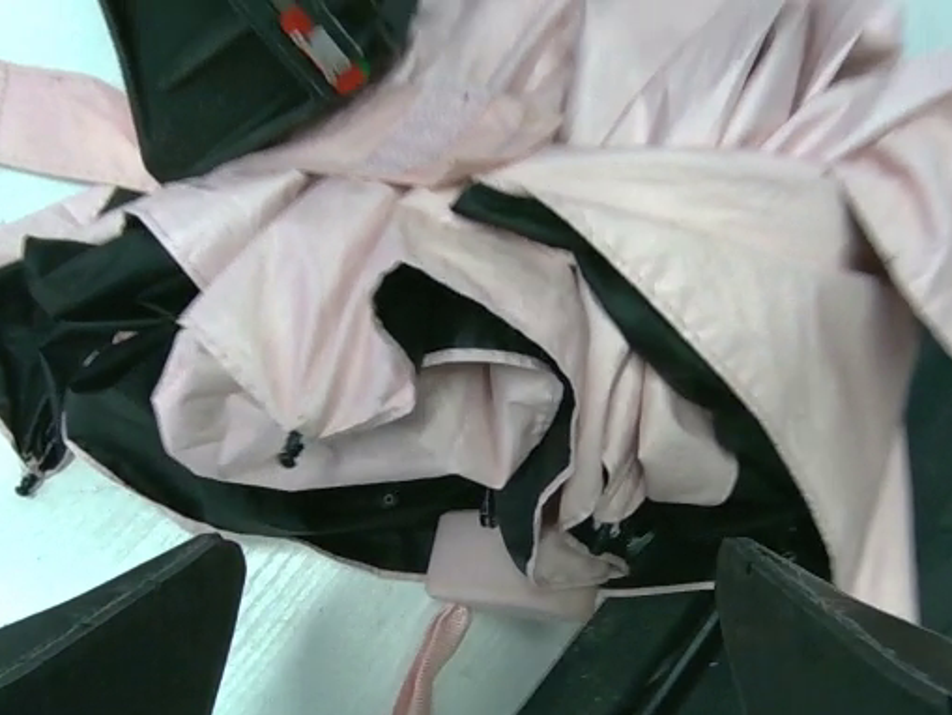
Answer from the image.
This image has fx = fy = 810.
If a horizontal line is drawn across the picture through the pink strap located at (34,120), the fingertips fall below it.
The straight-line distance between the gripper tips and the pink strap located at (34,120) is 203 millimetres.
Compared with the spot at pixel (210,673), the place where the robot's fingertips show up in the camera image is higher.
